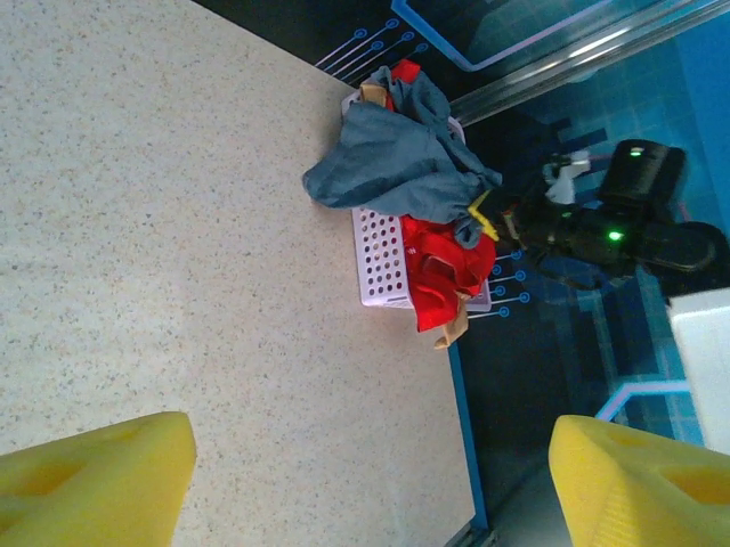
Depth of point [667, 408] from the viewer? 60.7 centimetres
Range to point [147, 517]? 7.6 centimetres
Please tell me the depth of point [543, 152] as seen from the camera. 71.7 centimetres
Which is farther out, point [39, 32] or point [509, 131]? point [509, 131]
I want to know how far point [57, 424] is from the camera. 30.8 centimetres
Tell me the distance from the viewpoint to point [370, 470]. 54.6 centimetres
